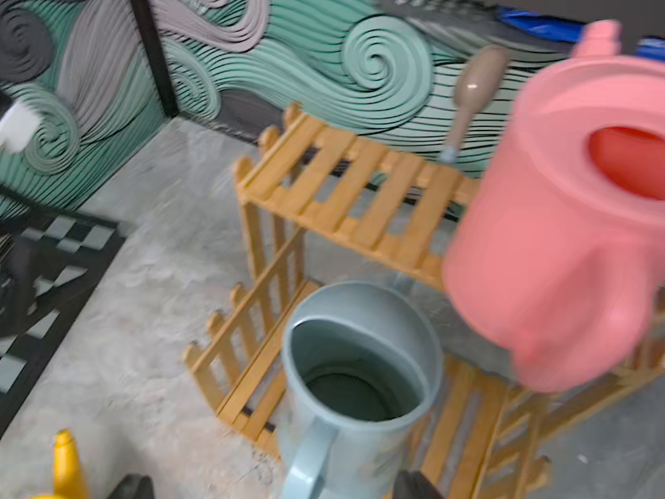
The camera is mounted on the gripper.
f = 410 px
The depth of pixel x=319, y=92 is 66 cm.
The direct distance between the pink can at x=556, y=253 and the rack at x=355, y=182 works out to 17 cm.
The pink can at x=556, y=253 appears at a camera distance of 19 cm.
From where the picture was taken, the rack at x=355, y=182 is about 33 cm away.
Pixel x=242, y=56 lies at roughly 68 cm from the camera.
